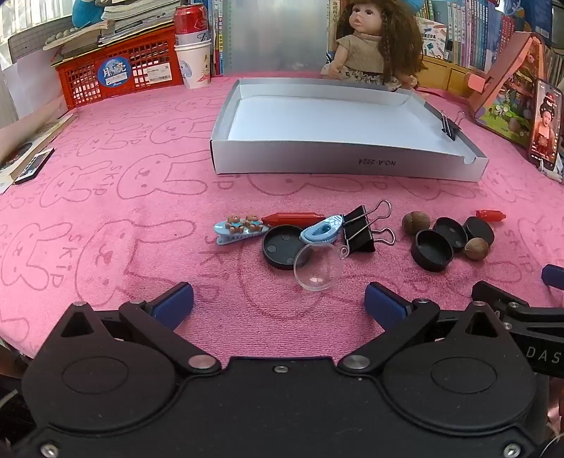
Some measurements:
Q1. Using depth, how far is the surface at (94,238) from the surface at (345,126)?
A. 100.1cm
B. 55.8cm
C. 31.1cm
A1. C.

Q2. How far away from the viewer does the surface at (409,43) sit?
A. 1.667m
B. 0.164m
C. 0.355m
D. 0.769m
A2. C.

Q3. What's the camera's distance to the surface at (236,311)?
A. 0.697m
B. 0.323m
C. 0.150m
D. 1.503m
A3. C.

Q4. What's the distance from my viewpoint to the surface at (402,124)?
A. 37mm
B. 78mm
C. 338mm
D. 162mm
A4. C.

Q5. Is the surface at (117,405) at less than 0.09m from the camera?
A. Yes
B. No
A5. A.

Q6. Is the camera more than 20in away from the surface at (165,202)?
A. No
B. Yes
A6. A.

